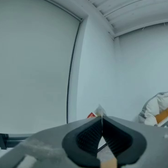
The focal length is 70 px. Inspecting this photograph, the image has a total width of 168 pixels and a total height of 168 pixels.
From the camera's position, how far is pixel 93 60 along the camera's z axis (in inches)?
40.75

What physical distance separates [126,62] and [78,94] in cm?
128.6

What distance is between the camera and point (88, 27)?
1009 millimetres

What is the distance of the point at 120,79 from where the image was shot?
4.605ft

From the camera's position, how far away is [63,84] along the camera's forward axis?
947 mm

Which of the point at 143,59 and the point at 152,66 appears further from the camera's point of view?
the point at 143,59

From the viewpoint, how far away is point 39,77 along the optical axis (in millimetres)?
762

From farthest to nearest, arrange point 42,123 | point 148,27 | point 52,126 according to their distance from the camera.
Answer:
1. point 148,27
2. point 52,126
3. point 42,123

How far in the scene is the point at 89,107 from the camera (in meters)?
0.927

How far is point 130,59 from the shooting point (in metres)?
1.277

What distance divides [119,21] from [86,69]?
1601mm

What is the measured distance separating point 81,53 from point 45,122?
0.970 meters

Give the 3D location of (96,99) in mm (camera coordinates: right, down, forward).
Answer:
(182, 231, 1024)

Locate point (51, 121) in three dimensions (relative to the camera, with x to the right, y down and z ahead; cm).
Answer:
(-41.2, 45.7, 80.5)

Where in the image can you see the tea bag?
(98, 113)

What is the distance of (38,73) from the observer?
757 mm

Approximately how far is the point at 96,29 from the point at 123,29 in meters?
0.795

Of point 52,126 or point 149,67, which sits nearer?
point 52,126
